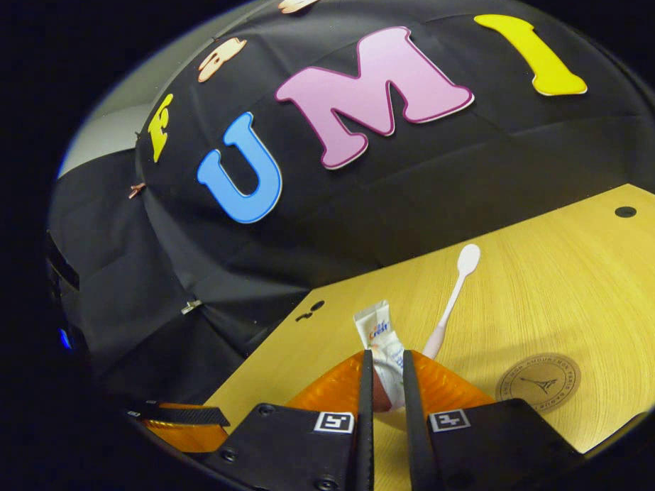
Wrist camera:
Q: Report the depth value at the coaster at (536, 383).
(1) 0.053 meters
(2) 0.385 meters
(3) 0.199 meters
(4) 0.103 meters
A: (4) 0.103 meters
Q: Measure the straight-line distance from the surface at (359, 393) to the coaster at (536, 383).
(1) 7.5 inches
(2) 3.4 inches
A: (1) 7.5 inches
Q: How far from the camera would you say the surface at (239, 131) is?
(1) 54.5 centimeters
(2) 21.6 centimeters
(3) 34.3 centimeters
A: (1) 54.5 centimeters
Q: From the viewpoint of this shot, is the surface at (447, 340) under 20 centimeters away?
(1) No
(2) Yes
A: (1) No
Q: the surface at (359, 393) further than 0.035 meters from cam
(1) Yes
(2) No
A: (1) Yes
